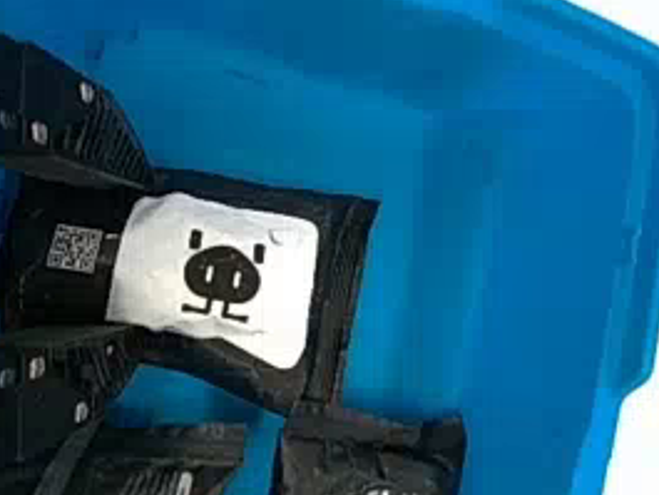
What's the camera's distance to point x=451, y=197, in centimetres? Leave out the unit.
23.2
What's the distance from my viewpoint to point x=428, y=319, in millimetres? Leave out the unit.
230
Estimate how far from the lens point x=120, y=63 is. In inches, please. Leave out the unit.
7.6
